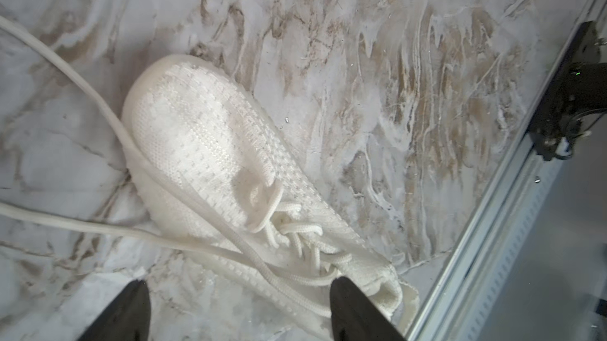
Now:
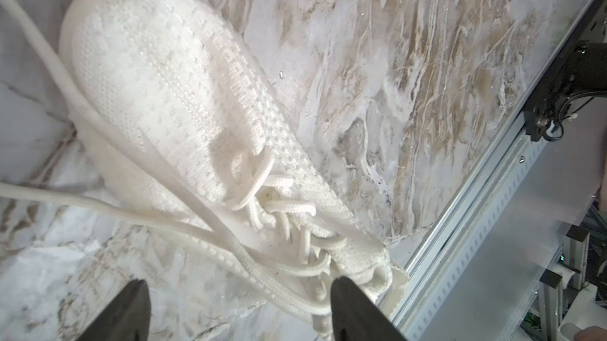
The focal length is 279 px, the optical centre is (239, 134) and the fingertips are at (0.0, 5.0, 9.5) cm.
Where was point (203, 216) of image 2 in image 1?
[230, 237]
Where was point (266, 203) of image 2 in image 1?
[280, 226]
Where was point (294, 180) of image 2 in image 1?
[302, 206]
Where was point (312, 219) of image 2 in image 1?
[320, 237]
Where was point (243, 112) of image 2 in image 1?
[256, 153]
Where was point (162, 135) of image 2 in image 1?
[195, 175]
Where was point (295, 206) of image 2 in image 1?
[303, 227]
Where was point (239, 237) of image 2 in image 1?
[259, 254]
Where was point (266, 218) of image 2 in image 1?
[281, 239]
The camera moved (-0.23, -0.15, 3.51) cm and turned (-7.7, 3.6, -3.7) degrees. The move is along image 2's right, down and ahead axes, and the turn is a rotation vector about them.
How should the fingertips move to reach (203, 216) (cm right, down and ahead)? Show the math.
Match in image 1: (230, 237)
Lens distortion: small, but non-square pixels can throw off triangulation
Depth by eye: about 11.3 cm
Right of the camera: about -1.5 cm
Down from the camera: about 3.1 cm
Offset = (right, down, depth) - fingertips = (-1.5, 3.1, 11.3) - (0.0, 5.0, 9.5) = (-1.5, -1.9, 1.8) cm
Would the fingertips close on that exact spot? no
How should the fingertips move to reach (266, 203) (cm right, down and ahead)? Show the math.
Match in image 1: (280, 226)
Lens distortion: small, but non-square pixels can throw off triangulation
Depth by eye: about 12.8 cm
Right of the camera: about 1.2 cm
Down from the camera: about 3.0 cm
Offset = (right, down, depth) - fingertips = (1.2, 3.0, 12.8) - (0.0, 5.0, 9.5) = (1.2, -2.0, 3.3) cm
Would the fingertips close on that exact spot? no
